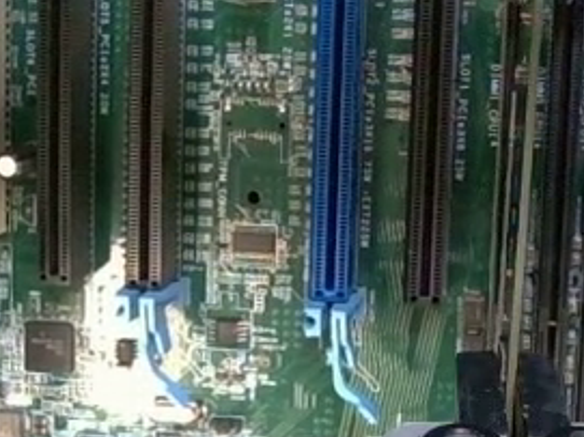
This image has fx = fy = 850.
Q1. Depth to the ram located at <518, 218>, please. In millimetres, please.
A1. 174 millimetres

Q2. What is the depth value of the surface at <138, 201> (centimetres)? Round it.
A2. 19 centimetres

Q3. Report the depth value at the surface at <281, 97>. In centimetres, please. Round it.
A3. 19 centimetres

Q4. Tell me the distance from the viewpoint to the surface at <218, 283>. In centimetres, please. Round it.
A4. 20 centimetres

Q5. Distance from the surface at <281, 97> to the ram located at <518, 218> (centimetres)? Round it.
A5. 6 centimetres

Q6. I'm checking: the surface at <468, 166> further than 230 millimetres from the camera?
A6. No

